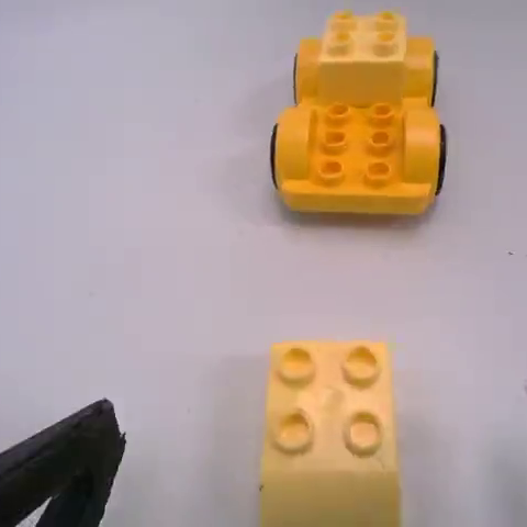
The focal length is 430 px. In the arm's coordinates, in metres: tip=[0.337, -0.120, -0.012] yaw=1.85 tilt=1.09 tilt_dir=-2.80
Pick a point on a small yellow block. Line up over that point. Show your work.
Small yellow block: at (328, 483)
Where the gripper would land: (331, 429)
Offset right in the picture ≈ -0.001 m
Offset up in the picture ≈ -0.011 m
Picture right, in the arm's axes = (cos(yaw), sin(yaw)) = (cos(1.85), sin(1.85)) = (-0.276, 0.961)
Picture up, in the arm's axes = (-sin(yaw), cos(yaw)) = (-0.961, -0.276)
Move = offset right * picture right + offset up * picture up = -0.001 * (-0.276, 0.961) + (-0.011) * (-0.961, -0.276) = (0.011, 0.002) m
Goal = tip + move = (0.337, -0.120) + (0.011, 0.002) = (0.348, -0.118) m
Length of the move = sqrt(0.011^2 + 0.002^2) = 0.011 m
Lined up before the move (within 0.02 m)? 0.011 < 0.02, so yes
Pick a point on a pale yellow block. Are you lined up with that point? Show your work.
Pale yellow block: at (361, 66)
Where the gripper would land: (331, 429)
Offset right in the picture ≈ 0.014 m
Offset up in the picture ≈ 0.125 m
Picture right, in the arm's axes = (cos(yaw), sin(yaw)) = (cos(1.85), sin(1.85)) = (-0.276, 0.961)
Picture up, in the arm's axes = (-sin(yaw), cos(yaw)) = (-0.961, -0.276)
Move = offset right * picture right + offset up * picture up = 0.014 * (-0.276, 0.961) + 0.125 * (-0.961, -0.276) = (-0.124, -0.021) m
Goal = tip + move = (0.337, -0.120) + (-0.124, -0.021) = (0.213, -0.141) m
Length of the move = sqrt((-0.124)^2 + (-0.021)^2) = 0.126 m
Lined up (within 0.02 m)? 0.126 >= 0.02, so no
